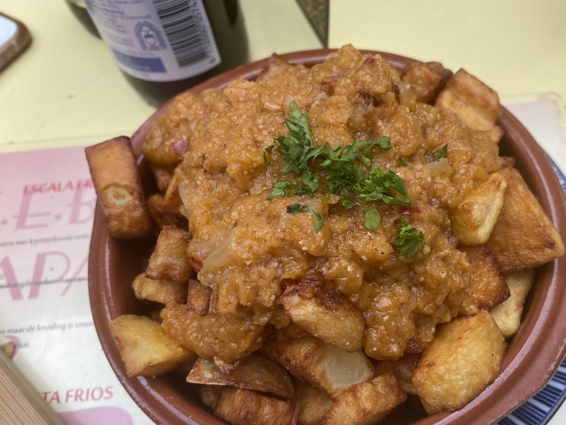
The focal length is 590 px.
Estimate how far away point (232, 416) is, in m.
0.197
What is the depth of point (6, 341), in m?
0.272
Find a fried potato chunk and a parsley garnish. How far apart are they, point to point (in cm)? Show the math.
Fried potato chunk: pixel (320, 362), depth ≈ 19.5 cm
Parsley garnish: pixel (341, 175), depth ≈ 19.1 cm
Gap across the image ≈ 6.1 cm
Depth gap = 19.5 − 19.1 = 0.4 cm
Total distance = √(gap across the image² + depth gap²) = √(6.1² + 0.4²) = 6.1 cm
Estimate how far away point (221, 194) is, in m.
0.205
